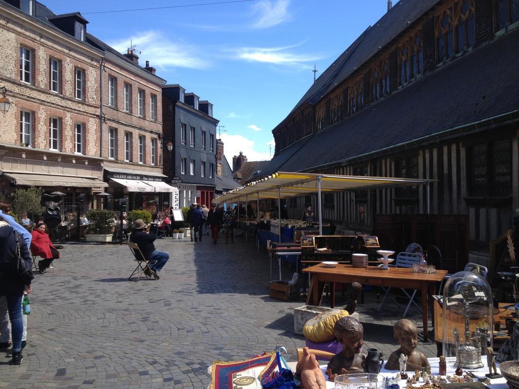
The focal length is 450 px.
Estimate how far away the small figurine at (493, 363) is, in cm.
262.9
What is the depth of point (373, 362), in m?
2.814
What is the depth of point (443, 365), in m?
2.736
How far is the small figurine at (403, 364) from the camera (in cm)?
272.5
